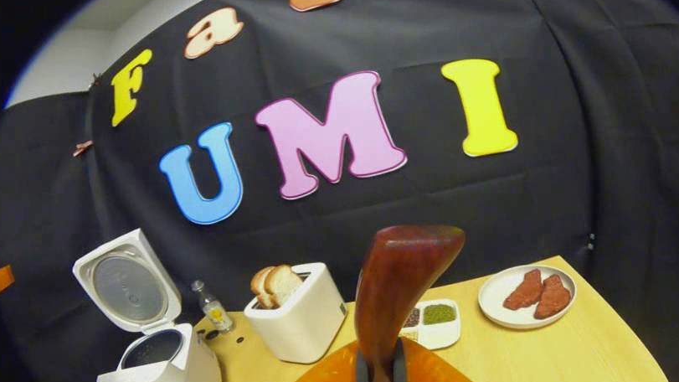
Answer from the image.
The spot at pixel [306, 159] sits 72.7 cm from the camera.
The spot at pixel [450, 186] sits 65.3 cm from the camera.
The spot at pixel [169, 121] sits 79.3 cm from the camera.
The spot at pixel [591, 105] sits 48.5 cm from the camera.
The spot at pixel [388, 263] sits 8.6 cm from the camera.
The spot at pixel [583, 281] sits 33.7 cm from the camera.
